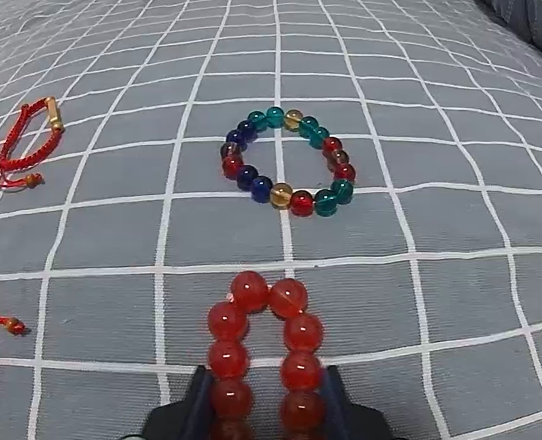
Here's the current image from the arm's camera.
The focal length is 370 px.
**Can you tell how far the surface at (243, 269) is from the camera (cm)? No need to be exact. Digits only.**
13

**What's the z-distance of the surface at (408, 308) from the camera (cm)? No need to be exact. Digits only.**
13

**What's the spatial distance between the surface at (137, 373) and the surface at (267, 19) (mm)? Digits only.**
314

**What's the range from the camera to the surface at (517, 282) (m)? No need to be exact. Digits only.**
0.13

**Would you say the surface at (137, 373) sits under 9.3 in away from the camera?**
Yep.

